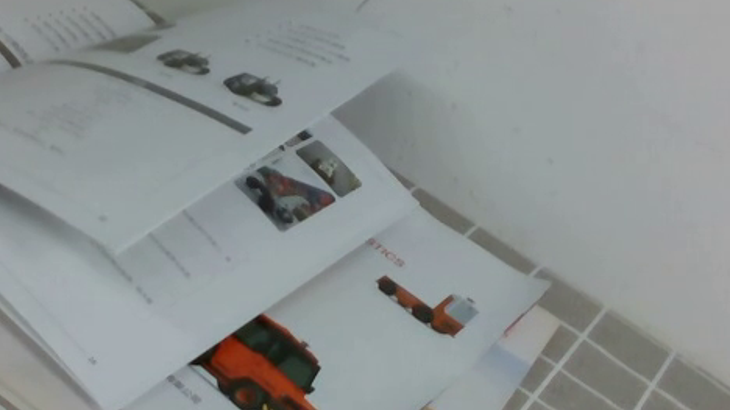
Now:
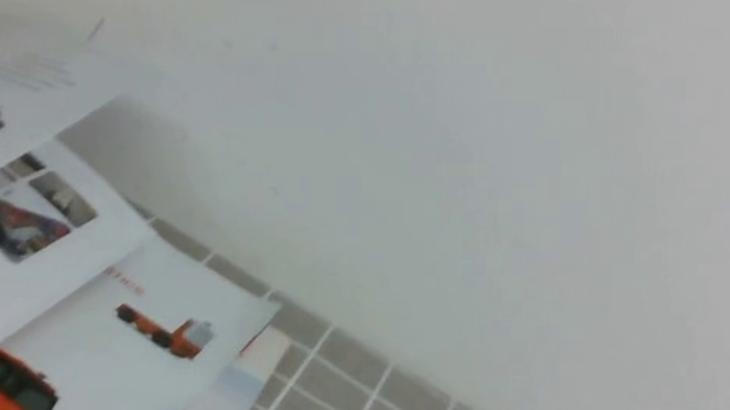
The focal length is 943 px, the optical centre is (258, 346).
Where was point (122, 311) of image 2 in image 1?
[383, 283]
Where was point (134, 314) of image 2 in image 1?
[395, 286]
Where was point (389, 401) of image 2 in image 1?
[668, 393]
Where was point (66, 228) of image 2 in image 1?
[330, 197]
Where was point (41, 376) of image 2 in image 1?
[304, 345]
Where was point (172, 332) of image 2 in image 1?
[433, 307]
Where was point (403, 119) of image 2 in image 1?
[707, 82]
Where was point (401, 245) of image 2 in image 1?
[694, 223]
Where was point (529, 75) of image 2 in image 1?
out of view
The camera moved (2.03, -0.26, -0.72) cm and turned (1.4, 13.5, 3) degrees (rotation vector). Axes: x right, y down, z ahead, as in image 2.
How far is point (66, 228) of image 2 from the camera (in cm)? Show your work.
Match in image 1: (330, 197)
Lens distortion: small
With the camera's turn undone = (330, 197) rotated by (-1.4, -13.5, -3) degrees = (99, 221)
Shift in x = 99 − 66 = 33 px
Pixels from centre = 99 − 258 = -159 px
Depth = (focal length × move right − pixels from centre × move ahead) ÷ shift = (943 × 2.03 − (-159) × (-0.72)) ÷ 33 = (1914.29 − 114.48) ÷ 33 = 1799.81 ÷ 33 = 54.5 cm
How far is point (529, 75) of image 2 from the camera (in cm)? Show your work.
Match in image 1: out of view, so can't triangulate
Depth by eye ≈ 51.5 cm
